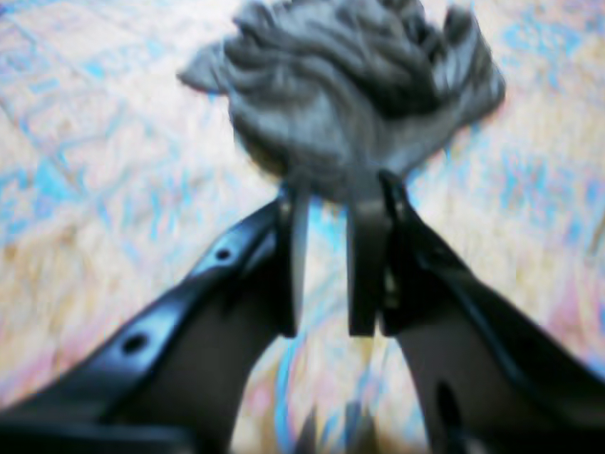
How far does the camera sit from point <584, 55>? Use inches.
The camera is 14.9 in from point <584, 55>.
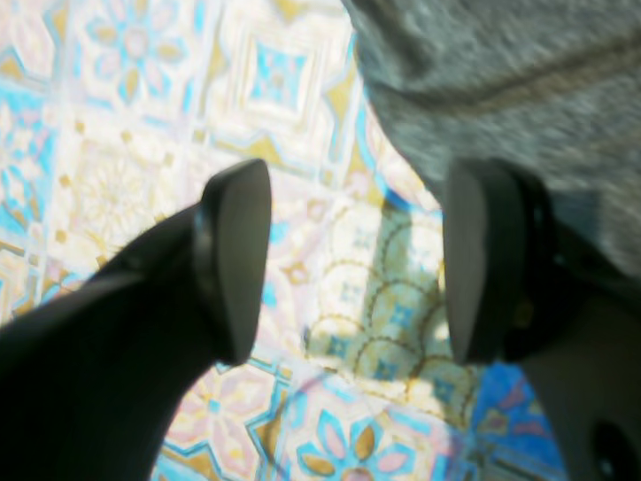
How far does the camera sit from point <51, 329>? Use inches.
The camera is 2.6 in from point <51, 329>.
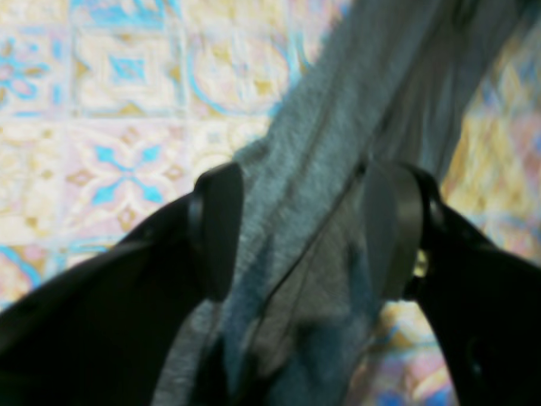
How far does the camera sit from point <251, 13>? Use inches.
The camera is 11.5 in from point <251, 13>.
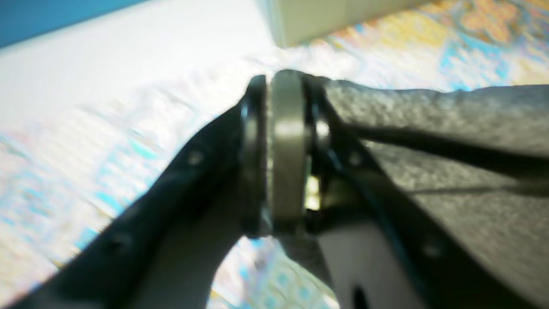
How far does the camera sit from point <275, 36>? Use inches.
The camera is 22.3 in from point <275, 36>.
